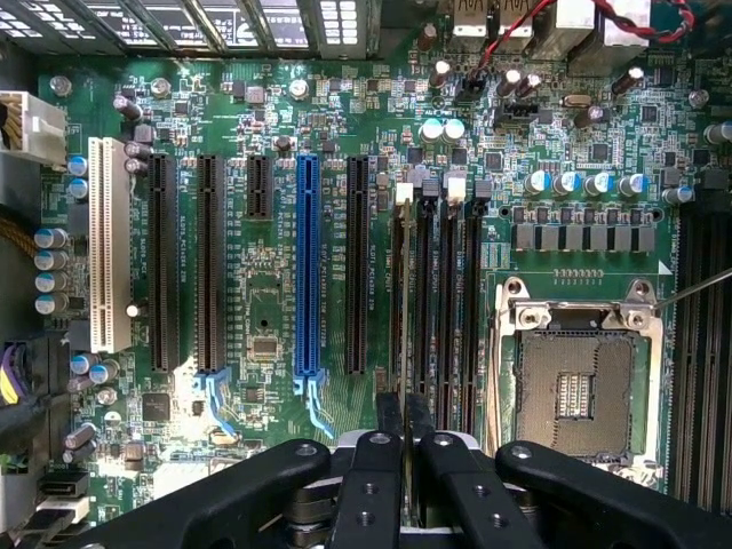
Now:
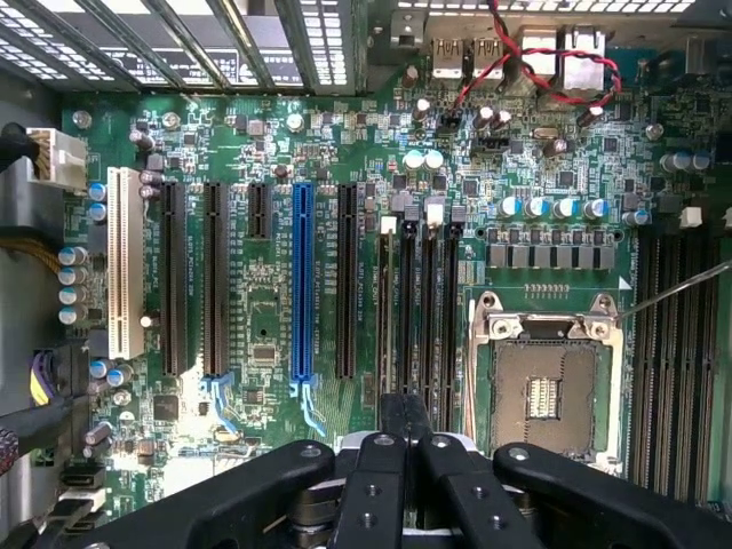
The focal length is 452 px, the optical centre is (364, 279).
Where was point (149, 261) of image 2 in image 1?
[136, 244]
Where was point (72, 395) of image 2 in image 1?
[50, 393]
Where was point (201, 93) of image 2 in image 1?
[194, 56]
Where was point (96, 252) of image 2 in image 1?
[78, 234]
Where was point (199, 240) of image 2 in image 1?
[192, 221]
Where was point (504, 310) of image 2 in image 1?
[532, 298]
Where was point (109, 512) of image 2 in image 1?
[93, 524]
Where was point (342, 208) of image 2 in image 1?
[352, 184]
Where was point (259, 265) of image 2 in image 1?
[259, 249]
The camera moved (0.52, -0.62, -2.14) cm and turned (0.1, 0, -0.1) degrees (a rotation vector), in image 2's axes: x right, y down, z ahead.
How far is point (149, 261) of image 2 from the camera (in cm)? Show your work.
Match in image 1: (136, 244)
Lens distortion: small
Without the rotation = (136, 244) rotated by (-0.1, 0, 0.1) degrees = (136, 244)
Shift in y = 244 - 261 = -17 px
Pixels from centre = 244 - 279 = -35 px
Depth = (focal length · move down - pixels from centre · move ahead) / shift = (452 · (-0.62) - (-35) · (-2.14)) / (-17) = (-280.24 - 74.9) / (-17) = -355.14 / (-17) = 20.9 cm
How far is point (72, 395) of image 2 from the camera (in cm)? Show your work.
Match in image 1: (50, 393)
Lens distortion: small
Without the rotation = (50, 393) rotated by (-0.1, 0, 0.1) degrees = (50, 393)
Shift in x = 50 - 72 = -22 px
Pixels from centre = 50 - 364 = -314 px
Depth = (focal length · move right - pixels from centre · move ahead) / shift = (452 · 0.52 - (-314) · (-2.14)) / (-22) = (235.04 - 671.96) / (-22) = -436.92 / (-22) = 19.9 cm
